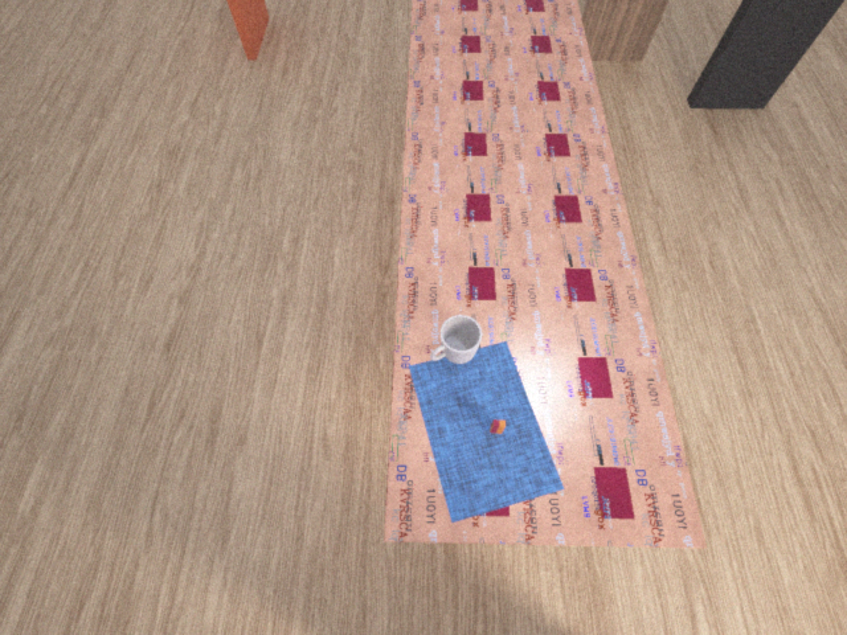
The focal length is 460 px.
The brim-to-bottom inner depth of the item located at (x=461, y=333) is 7 cm.
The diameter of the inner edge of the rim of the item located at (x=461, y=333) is 8 cm.
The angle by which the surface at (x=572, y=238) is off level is 0°.
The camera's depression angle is 62°.
